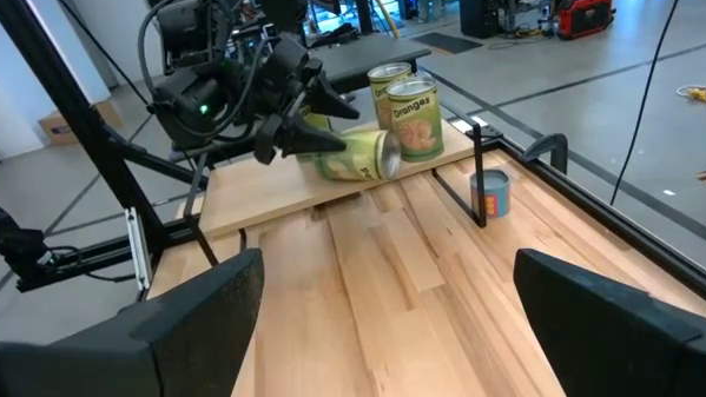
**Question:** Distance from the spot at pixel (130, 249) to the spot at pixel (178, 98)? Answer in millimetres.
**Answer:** 488 millimetres

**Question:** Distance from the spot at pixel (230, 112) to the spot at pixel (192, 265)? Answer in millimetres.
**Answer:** 366 millimetres

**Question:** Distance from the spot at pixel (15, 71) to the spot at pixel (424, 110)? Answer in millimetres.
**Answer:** 5853 millimetres

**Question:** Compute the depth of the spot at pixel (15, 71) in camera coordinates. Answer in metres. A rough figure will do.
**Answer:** 4.51 metres

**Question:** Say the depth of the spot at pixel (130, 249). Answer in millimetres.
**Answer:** 769 millimetres

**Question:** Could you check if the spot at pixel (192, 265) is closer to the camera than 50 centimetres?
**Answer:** No

